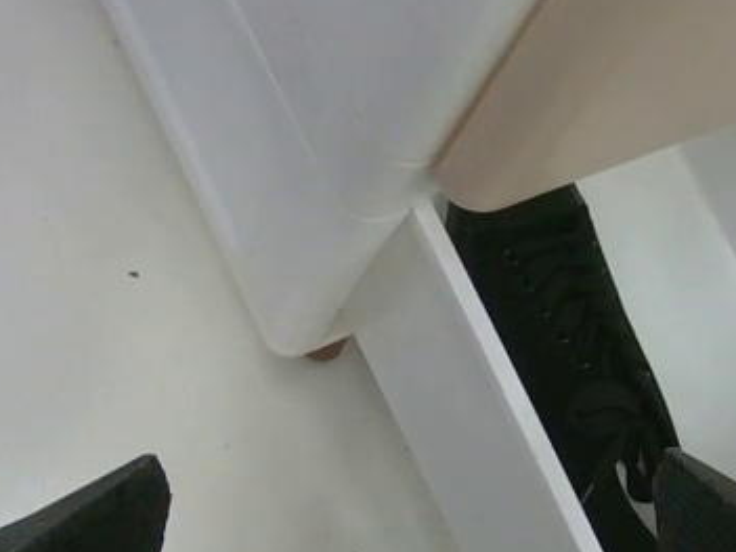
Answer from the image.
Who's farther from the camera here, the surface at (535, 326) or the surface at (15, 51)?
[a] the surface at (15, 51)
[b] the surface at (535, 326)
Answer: [a] the surface at (15, 51)
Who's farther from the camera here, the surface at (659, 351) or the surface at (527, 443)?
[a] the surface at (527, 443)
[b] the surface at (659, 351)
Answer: [b] the surface at (659, 351)
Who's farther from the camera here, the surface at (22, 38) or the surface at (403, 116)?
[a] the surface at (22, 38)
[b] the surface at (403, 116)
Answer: [a] the surface at (22, 38)
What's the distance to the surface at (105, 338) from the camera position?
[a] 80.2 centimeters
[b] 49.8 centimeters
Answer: [b] 49.8 centimeters
